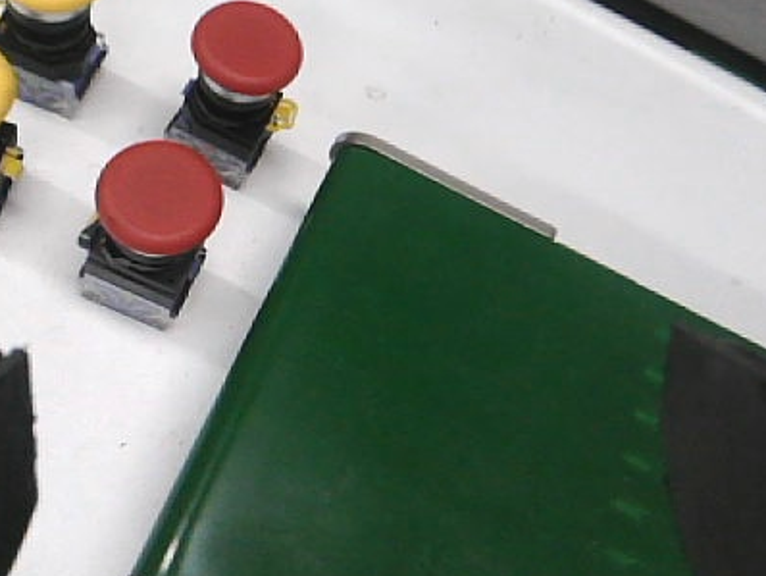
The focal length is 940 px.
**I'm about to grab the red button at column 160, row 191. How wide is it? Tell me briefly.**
Roughly 3.6 cm.

